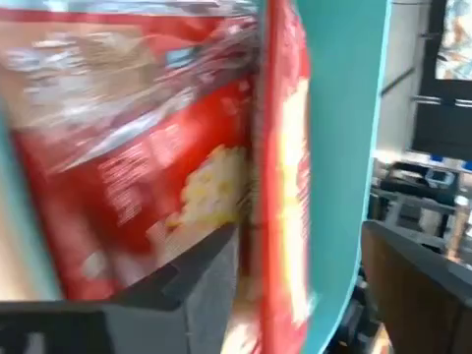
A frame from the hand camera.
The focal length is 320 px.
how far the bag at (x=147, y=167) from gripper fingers Roughly 5.8 centimeters.
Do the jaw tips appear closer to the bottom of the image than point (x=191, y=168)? Yes.
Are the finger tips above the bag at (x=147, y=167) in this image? No.
